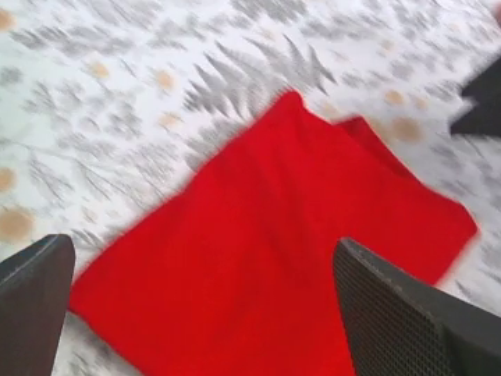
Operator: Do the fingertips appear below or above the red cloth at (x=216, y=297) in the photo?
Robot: The fingertips appear above the red cloth at (x=216, y=297) in the photo.
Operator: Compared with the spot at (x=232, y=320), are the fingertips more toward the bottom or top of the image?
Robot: The fingertips are nearer the top of the image than the spot at (x=232, y=320).
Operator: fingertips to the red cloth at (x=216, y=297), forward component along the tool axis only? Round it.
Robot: 10 centimeters in the pointing direction.
